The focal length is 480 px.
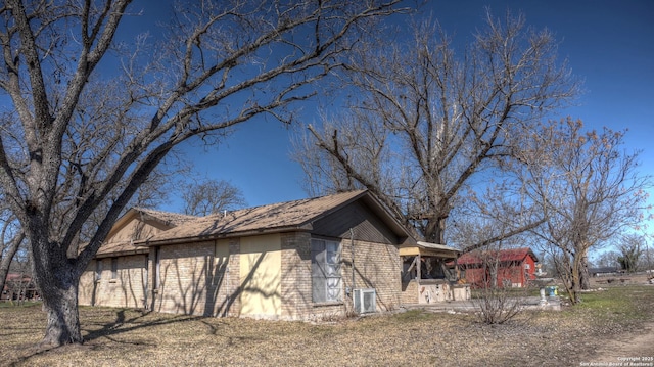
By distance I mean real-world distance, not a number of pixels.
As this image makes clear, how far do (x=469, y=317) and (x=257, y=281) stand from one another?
6.13m

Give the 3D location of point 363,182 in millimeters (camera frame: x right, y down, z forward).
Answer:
(1779, -50, 23703)

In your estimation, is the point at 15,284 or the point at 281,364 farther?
the point at 15,284

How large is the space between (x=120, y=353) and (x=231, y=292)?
6.12 metres

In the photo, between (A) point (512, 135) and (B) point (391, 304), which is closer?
(B) point (391, 304)

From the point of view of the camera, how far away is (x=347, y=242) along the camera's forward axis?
50.8ft

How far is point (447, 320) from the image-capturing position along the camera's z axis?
1302 cm

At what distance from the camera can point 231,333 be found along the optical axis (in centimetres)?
1130

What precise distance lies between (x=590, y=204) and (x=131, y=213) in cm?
2014

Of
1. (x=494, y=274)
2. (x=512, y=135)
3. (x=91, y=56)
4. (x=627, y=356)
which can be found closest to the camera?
(x=627, y=356)

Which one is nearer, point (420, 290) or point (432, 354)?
point (432, 354)

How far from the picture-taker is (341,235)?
15195 millimetres

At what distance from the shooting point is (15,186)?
8.49 metres

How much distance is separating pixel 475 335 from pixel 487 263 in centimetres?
232

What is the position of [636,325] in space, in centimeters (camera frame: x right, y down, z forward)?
(728, 334, 1138)

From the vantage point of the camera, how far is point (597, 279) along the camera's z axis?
53125 mm

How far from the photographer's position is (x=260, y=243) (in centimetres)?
1431

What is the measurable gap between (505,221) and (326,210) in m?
6.60

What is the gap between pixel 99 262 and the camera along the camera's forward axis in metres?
22.5

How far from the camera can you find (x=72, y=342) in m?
9.47

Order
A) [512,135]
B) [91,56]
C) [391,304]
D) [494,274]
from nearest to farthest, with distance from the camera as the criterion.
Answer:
[91,56], [494,274], [391,304], [512,135]

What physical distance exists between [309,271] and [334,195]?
12.9 ft

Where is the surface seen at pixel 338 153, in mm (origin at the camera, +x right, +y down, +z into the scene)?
(519, -1310, 21359)
